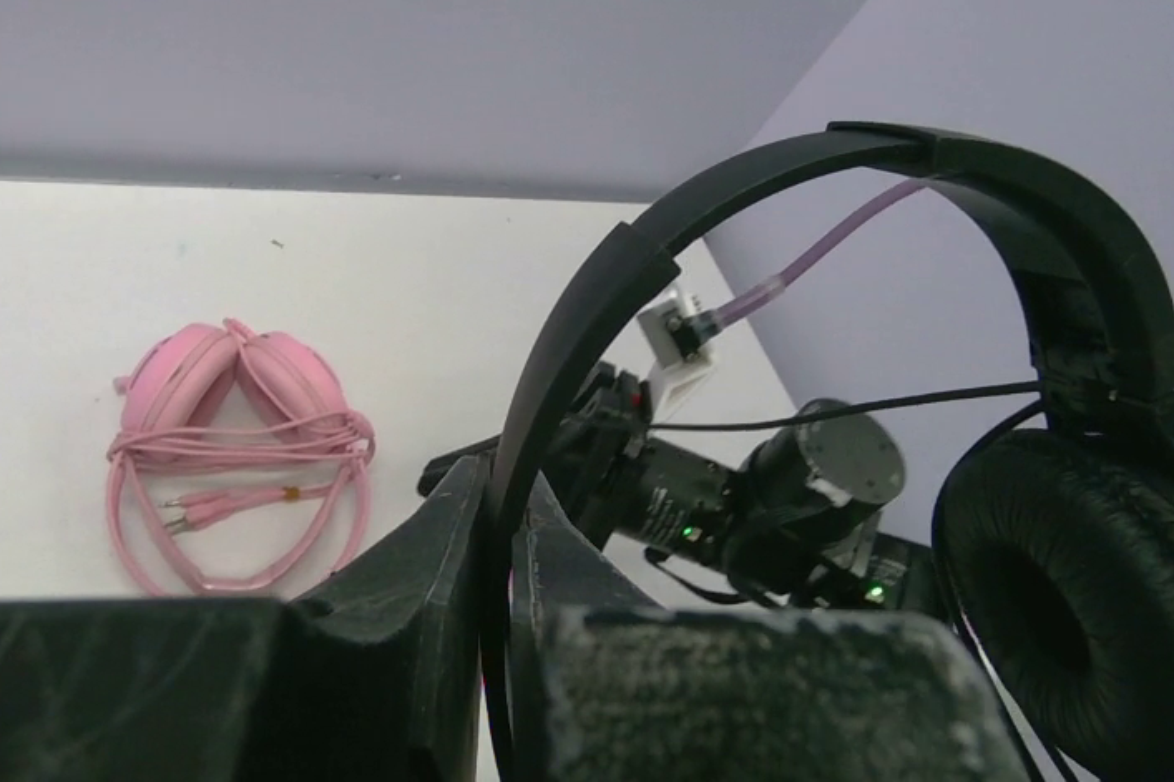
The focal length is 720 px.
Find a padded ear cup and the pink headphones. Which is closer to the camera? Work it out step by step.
Padded ear cup: at (1080, 537), depth ≈ 12.6 cm
Pink headphones: at (210, 357), depth ≈ 50.3 cm
Compare the depths: 12.6 < 50.3
Closer to the camera: padded ear cup
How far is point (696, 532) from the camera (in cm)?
37.0
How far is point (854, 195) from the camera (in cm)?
85.1
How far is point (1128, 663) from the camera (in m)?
0.120
